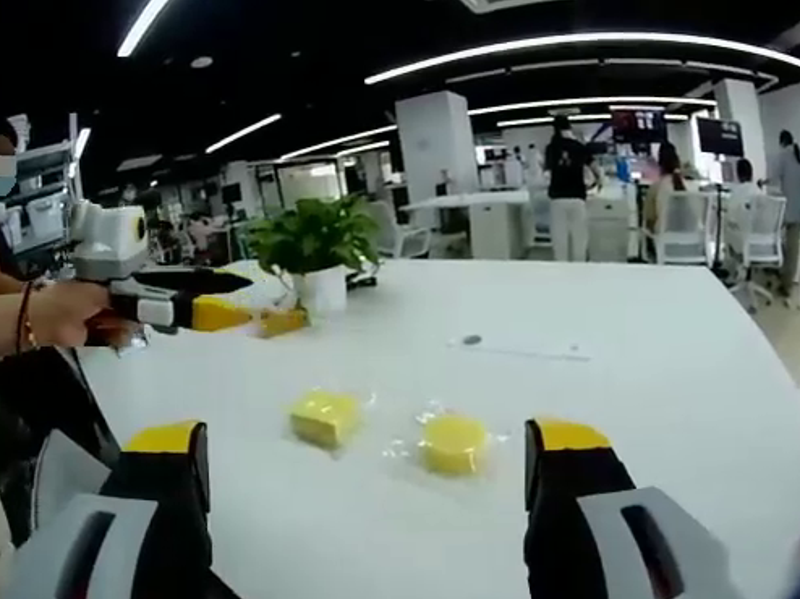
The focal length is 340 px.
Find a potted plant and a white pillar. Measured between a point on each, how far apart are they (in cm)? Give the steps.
Potted plant: at (319, 240), depth: about 86.7 cm
White pillar: at (434, 127), depth: about 537.7 cm
Difference in the image plane: about 276.1 cm
Depth difference = 537.7 - 86.7 = 451.0 cm
Straight-line distance = sqrt(difference in the image plane^2 + depth difference^2) = sqrt(276.1^2 + 451.0^2) = 528.8 cm
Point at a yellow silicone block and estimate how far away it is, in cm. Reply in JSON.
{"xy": [452, 439], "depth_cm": 36.4}
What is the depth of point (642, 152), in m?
2.443
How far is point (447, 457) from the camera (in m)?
0.343
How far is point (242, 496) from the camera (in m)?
0.351
